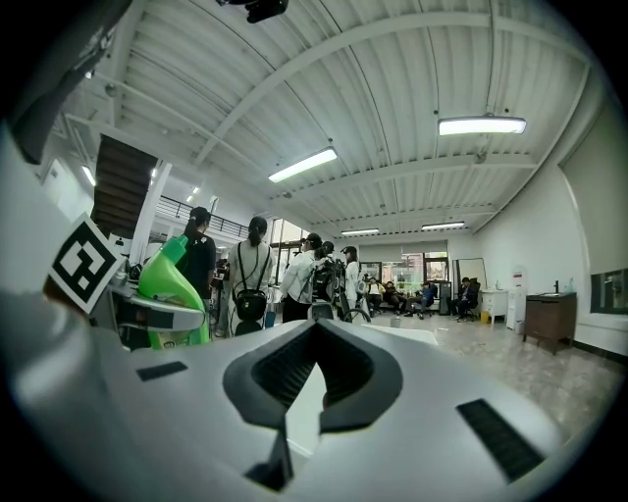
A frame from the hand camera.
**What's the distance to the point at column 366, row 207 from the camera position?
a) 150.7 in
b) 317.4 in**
a) 150.7 in

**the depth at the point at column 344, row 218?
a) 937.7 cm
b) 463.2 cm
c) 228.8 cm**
b) 463.2 cm

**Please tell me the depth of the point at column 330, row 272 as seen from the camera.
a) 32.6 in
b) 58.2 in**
b) 58.2 in

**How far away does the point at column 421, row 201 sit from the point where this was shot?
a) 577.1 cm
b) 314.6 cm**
b) 314.6 cm

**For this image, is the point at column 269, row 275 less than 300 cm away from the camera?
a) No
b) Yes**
b) Yes

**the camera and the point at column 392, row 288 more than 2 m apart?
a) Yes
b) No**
a) Yes

